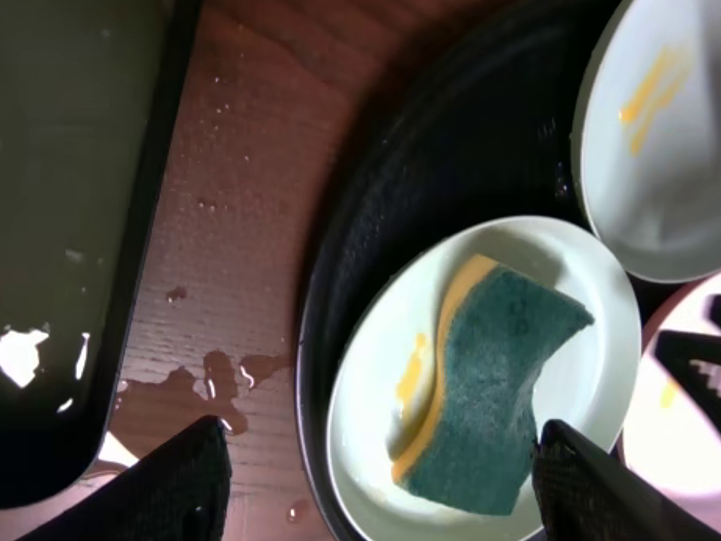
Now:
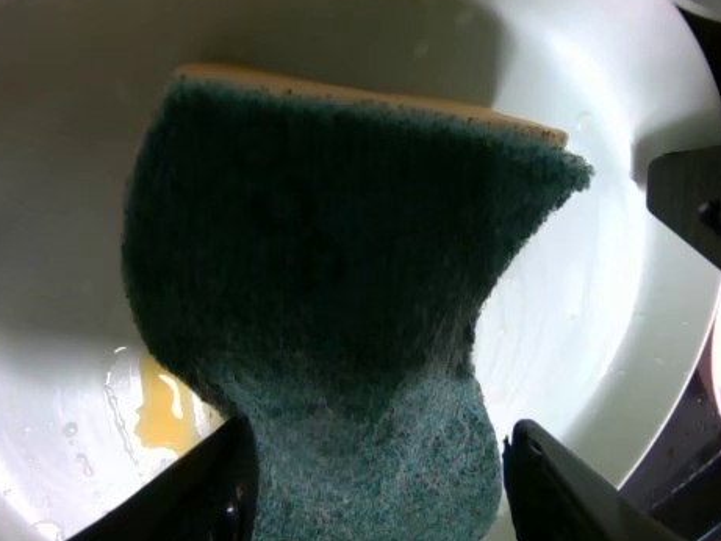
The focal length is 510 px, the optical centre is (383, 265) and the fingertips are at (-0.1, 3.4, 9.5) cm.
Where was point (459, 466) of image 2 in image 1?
[524, 433]
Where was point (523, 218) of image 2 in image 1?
[571, 330]
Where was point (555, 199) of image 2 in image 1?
[582, 326]
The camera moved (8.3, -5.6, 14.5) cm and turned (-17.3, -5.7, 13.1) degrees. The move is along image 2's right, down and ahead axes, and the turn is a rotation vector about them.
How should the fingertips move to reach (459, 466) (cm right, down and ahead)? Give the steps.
In image 1: (524, 433)
Lens distortion: small
With the camera's turn undone = (524, 433) rotated by (17.3, 5.7, -13.1) degrees = (590, 236)
Parallax in y = 236 - 466 = -230 px
Pixels from centre = 236 - 265 = -29 px
Depth = (focal length * move down - pixels from centre * move ahead) / parallax = (510 * (-5.6) - (-29) * 14.5) / (-230) = (-2856 - (-420.5)) / (-230) = -2435.5 / (-230) = 10.6 cm
Right of the camera = (x - centre x) * depth / focal length = (459 - 383) * 10.6 / 510 = 1.6 cm
Down from the camera = (y - centre y) * depth / focal length = (466 - 265) * 10.6 / 510 = 4.2 cm
From the fingertips = (right, down, depth) - fingertips = (1.6, 4.2, 10.6) - (-0.1, 3.4, 9.5) = (1.7, 0.8, 1.1) cm
Between the fingers? maybe
